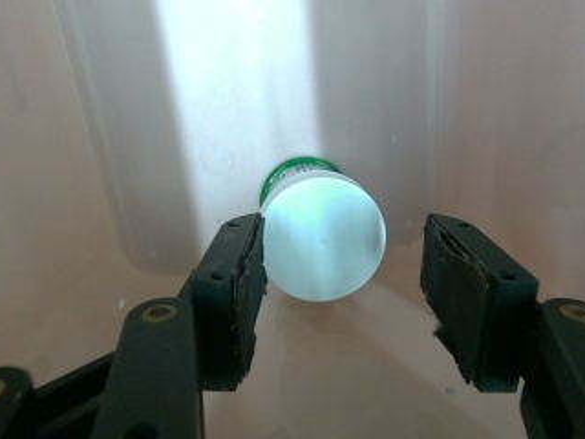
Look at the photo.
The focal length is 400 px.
**Find the depth of the surface at (260, 196). [millimeters]**
171 millimetres

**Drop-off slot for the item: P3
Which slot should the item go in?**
The item should go in slot P3.

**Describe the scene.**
Two black gripper fingers reach into a pale, smooth-sided bin. Between them is a container with a round white end facing the camera and some green on its side. A bright band of light reflects off the bin's surface behind it.

**Depth to the surface at (10, 21), please. [millimeters]**
147 millimetres

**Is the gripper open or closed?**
It is open.

**Guess how far the white-capped bottle at (326, 236) is from the lens. [millimeters]**
94 millimetres

**For my depth test, please say which of the surface at (430, 21) and the surface at (258, 227) is the farther object.**
The surface at (430, 21)

